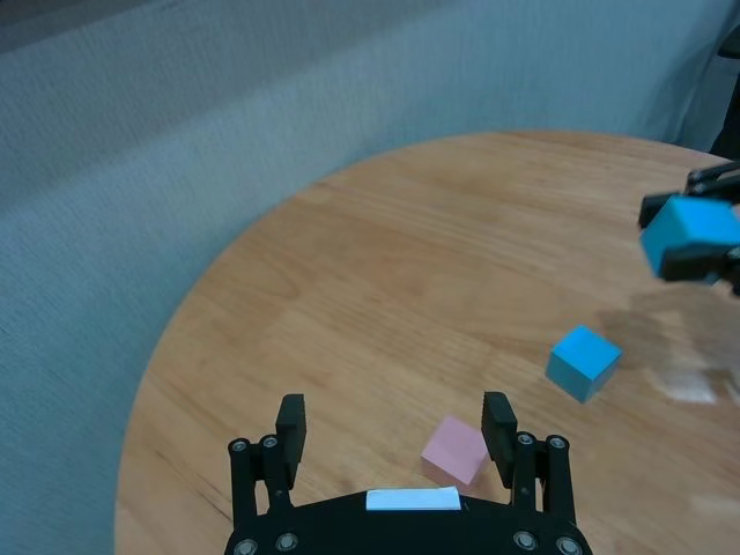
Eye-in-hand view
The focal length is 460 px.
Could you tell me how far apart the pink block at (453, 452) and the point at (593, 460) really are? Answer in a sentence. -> Measured in 3D, the distance from the pink block at (453, 452) to the point at (593, 460) is 8.7 cm.
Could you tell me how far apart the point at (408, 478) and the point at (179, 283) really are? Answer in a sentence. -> Measured in 3D, the distance from the point at (408, 478) to the point at (179, 283) is 30.9 cm.
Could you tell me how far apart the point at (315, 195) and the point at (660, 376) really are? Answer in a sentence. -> Measured in 3D, the distance from the point at (315, 195) to the point at (660, 376) is 35.2 cm.
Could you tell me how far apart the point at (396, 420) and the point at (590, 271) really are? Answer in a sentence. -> Measured in 3D, the distance from the point at (396, 420) to the point at (590, 271) is 19.9 cm.
